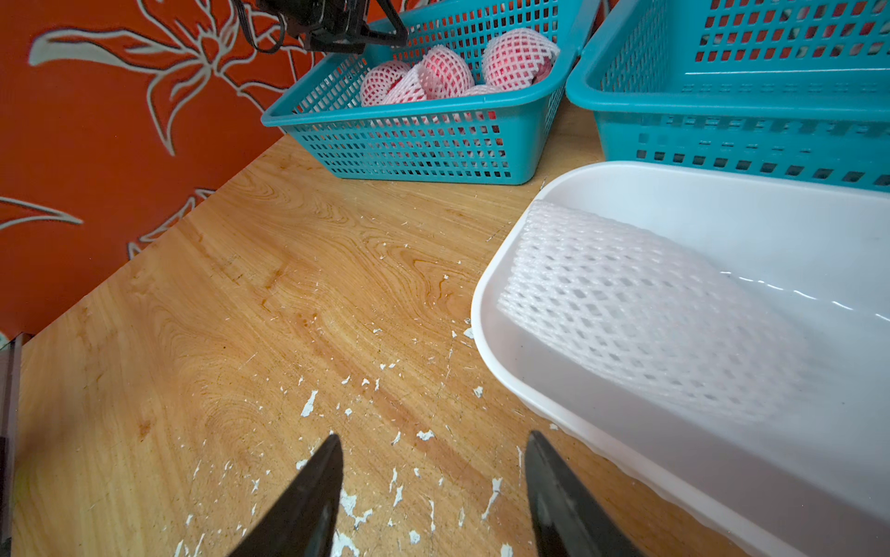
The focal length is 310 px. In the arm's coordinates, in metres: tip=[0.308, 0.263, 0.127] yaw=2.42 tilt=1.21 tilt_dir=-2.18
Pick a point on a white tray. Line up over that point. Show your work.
White tray: at (786, 482)
Spot straight below the gripper: (494, 505)
Offset right in the picture ≈ 0.137 m
Offset up in the picture ≈ 0.005 m
Picture right, in the arm's axes = (cos(yaw), sin(yaw)) = (cos(2.42), sin(2.42)) = (-0.751, 0.661)
Picture up, in the arm's axes = (-sin(yaw), cos(yaw)) = (-0.661, -0.751)
Move = offset right × picture right + offset up × picture up = 0.137 × (-0.751, 0.661) + 0.005 × (-0.661, -0.751) = (-0.106, 0.087) m
Goal = tip + move = (0.308, 0.263) + (-0.106, 0.087) = (0.202, 0.350) m
Distance to move = √((-0.106)² + 0.087²) = 0.137 m
Lined up to begin with (within 0.02 m)? 0.137 ≥ 0.02, so no
